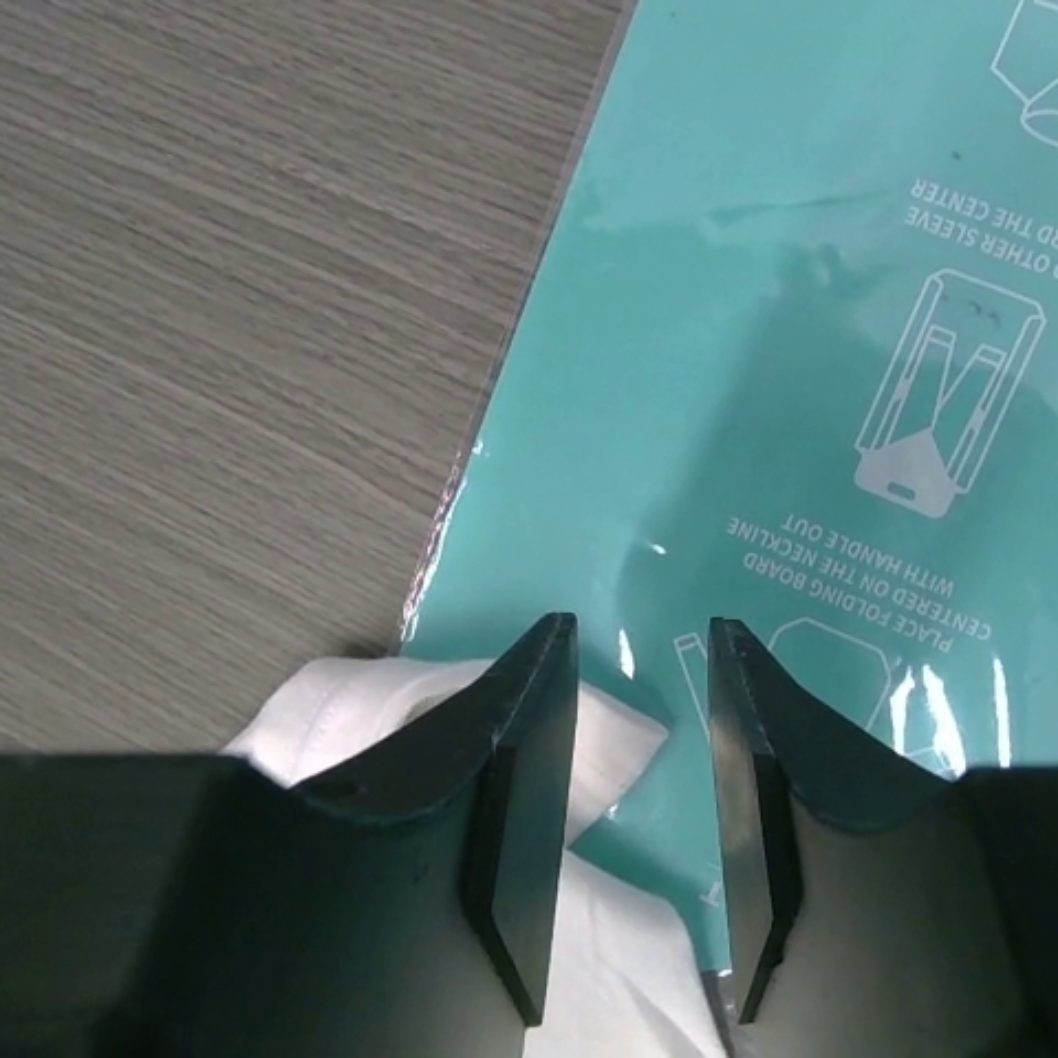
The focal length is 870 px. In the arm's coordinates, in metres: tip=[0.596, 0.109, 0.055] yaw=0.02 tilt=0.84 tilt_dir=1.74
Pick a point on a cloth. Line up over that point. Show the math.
Cloth: pixel (624, 997)
Going straight down, the gripper lands at: (664, 609)
Error right in the picture ≈ -0.009 m
Error up in the picture ≈ -0.083 m
Picture right, in the arm's axes = (cos(yaw), sin(yaw)) = (cos(0.02), sin(0.02)) = (1.000, 0.020)
Picture up, in the arm's axes = (-sin(yaw), cos(yaw)) = (-0.020, 1.000)
Move = error right × picture right + error up × picture up = -0.009 × (1.000, 0.020) + (-0.083) × (-0.020, 1.000) = (-0.007, -0.083) m
Target = tip + move = (0.596, 0.109) + (-0.007, -0.083) = (0.589, 0.026) m
Length of the move = √((-0.007)² + (-0.083)²) = 0.083 m
Already lined up (within 0.02 m)? 0.083 ≥ 0.02, so no
